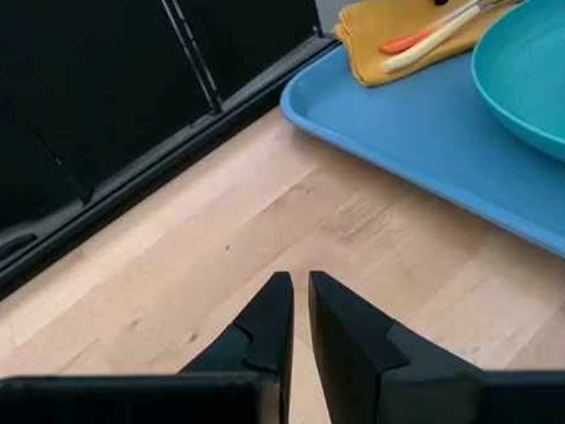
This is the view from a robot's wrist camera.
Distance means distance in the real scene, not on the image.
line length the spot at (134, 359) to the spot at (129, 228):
13 cm
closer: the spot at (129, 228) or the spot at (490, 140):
the spot at (490, 140)
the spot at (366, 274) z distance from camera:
25 cm
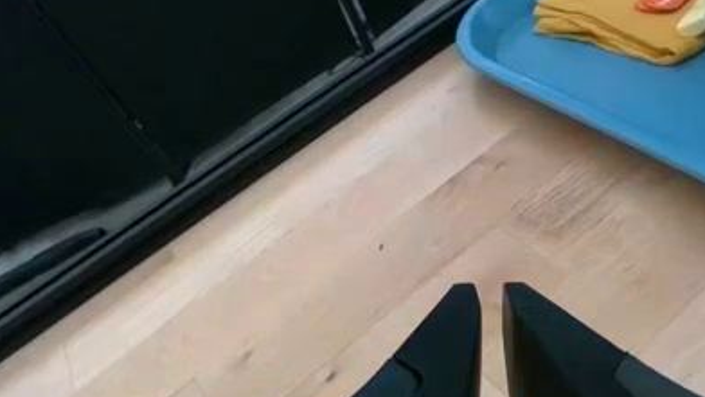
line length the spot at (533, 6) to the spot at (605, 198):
19 cm
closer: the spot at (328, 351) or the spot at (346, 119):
the spot at (328, 351)
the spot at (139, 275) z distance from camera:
37 cm
